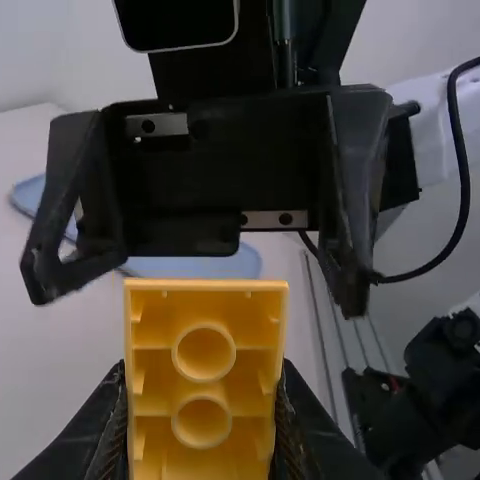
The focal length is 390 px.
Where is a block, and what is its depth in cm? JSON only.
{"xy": [205, 339], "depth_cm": 8.2}
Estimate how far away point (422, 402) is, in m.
0.377
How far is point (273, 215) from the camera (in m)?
0.164
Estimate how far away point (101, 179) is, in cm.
14.3
